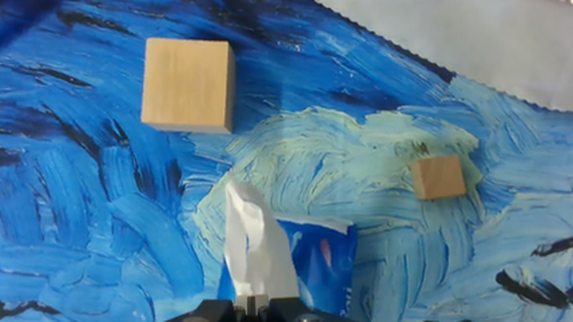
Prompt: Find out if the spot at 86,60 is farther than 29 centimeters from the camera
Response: yes

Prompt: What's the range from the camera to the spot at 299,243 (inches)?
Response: 16.5 inches

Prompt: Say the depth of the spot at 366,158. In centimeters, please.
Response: 46.6 centimeters

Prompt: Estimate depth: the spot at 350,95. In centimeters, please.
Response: 46.9 centimeters

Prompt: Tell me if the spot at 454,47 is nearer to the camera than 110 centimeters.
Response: yes

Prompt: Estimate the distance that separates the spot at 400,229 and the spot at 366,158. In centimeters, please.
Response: 5.9 centimeters

